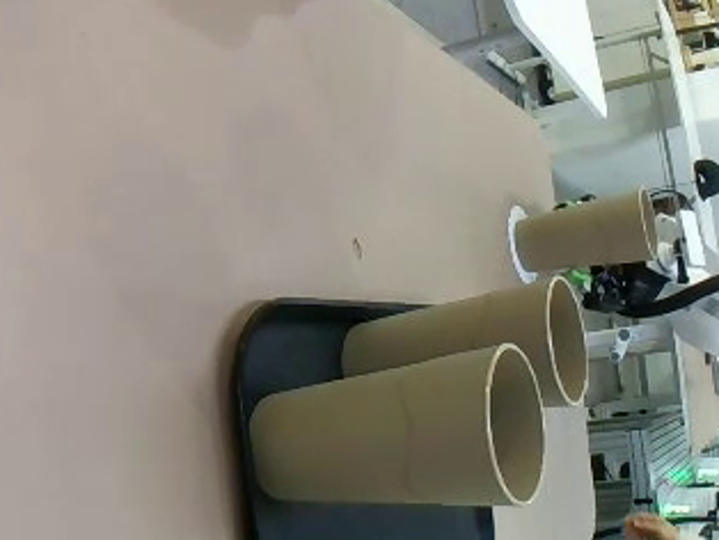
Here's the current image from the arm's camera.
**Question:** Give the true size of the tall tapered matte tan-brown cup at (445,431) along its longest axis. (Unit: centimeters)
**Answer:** 16.9 centimeters.

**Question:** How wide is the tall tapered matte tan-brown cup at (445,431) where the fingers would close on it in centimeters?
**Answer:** It measures about 7.1 centimeters.

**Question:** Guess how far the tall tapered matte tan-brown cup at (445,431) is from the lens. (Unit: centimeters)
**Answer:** 41.0 centimeters from the camera.

